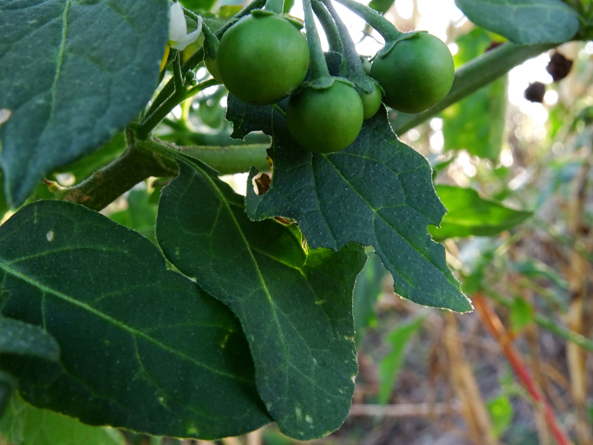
The camera's distance to the round green fruit at [263, 58] comes out to 3 in.
The direct distance between the round green fruit at [263, 58] and the spot at [310, 322] works out to 1 in.
The range from the camera to the green leaf at [270, 296] is 4 in.
The spot at [310, 322] is at a depth of 4 in.
Along the camera's viewing axis, the spot at [181, 277] is 3 in out.
In camera coordinates, the spot at [282, 58] has a depth of 3 in.
